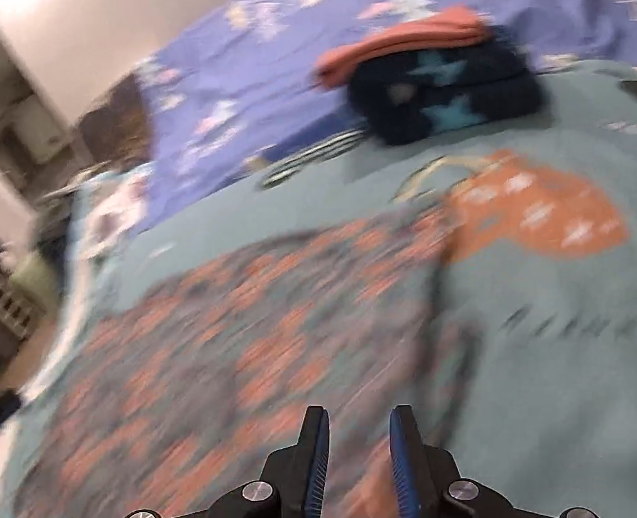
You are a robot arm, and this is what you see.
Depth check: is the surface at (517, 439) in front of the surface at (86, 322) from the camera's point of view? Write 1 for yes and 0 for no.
1
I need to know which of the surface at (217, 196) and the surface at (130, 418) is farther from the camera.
surface at (217, 196)
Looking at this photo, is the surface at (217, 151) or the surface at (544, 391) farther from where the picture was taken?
surface at (217, 151)
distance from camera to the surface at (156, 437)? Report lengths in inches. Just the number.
8.9
